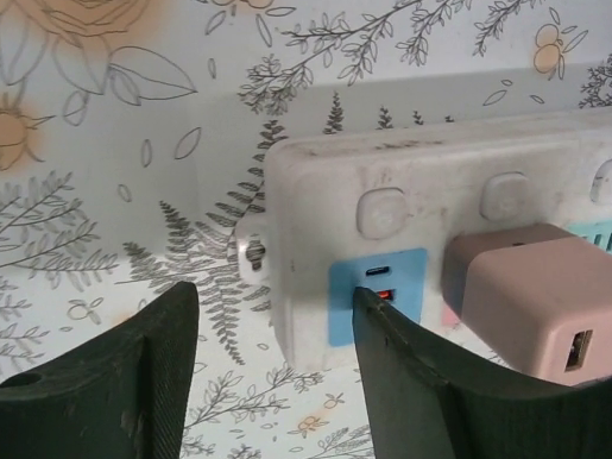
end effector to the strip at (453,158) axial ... 2.5 centimetres.
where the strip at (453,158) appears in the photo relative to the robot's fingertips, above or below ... Above.
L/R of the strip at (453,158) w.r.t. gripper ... Right.
